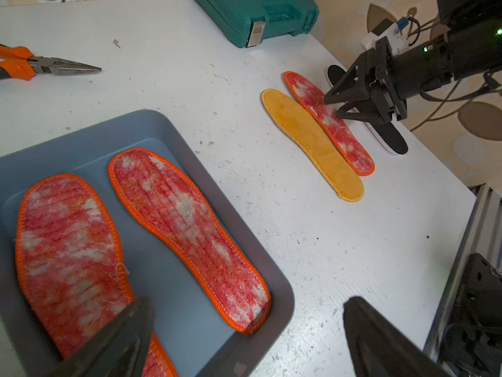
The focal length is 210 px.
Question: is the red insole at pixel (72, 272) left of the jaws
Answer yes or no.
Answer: yes

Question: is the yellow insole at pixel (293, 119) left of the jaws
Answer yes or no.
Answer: no

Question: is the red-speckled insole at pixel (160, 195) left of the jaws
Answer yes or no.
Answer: yes

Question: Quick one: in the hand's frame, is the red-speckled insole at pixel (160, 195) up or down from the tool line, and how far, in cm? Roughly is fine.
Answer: 3 centimetres down

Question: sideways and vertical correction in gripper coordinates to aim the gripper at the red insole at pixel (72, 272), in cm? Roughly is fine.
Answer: 15 centimetres left / 6 centimetres down

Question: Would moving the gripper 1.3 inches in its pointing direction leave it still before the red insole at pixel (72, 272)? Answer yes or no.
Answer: yes

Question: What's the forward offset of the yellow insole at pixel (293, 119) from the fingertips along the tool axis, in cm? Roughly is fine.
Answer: 31 centimetres

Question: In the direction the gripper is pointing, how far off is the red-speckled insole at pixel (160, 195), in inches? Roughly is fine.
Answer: 6 inches

